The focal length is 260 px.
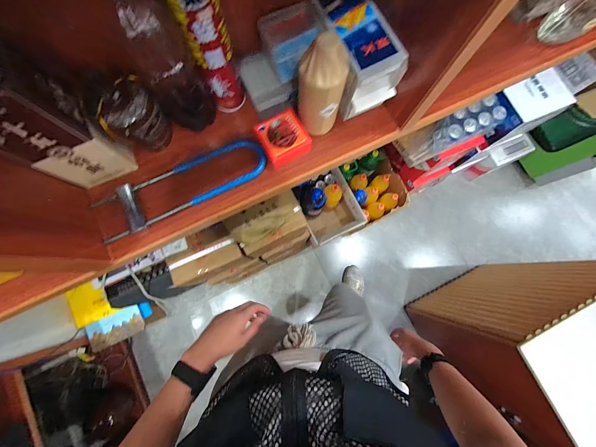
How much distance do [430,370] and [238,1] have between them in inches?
31.37

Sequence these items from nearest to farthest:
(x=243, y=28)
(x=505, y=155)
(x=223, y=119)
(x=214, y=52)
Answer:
(x=214, y=52) < (x=243, y=28) < (x=223, y=119) < (x=505, y=155)

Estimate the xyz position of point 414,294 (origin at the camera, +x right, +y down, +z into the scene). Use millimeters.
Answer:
(658, 401, 1440)

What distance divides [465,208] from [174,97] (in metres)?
1.672

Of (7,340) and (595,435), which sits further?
(7,340)

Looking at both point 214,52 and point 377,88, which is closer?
point 214,52

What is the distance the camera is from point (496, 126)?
3.358ft

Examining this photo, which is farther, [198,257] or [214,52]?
[198,257]

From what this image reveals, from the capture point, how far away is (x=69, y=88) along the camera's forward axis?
37.6 centimetres

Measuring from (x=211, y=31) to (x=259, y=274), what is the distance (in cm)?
124.0

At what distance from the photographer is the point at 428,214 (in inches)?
60.54

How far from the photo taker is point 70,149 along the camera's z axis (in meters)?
0.398

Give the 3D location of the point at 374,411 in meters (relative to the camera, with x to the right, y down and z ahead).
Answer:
(0.105, 0.258, 0.350)

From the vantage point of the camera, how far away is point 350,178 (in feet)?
4.545

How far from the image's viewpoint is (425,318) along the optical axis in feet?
4.361

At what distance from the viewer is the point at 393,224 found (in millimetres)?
1545

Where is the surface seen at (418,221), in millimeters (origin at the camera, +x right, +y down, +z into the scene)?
(727, -15, 1551)

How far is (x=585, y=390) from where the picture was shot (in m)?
0.659

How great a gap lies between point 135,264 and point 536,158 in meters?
2.082

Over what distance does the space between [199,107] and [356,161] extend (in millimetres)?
906

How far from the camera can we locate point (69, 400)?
4.016 feet

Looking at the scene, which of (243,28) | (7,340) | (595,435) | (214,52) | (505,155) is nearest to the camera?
(214,52)

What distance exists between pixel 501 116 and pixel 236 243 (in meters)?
1.073
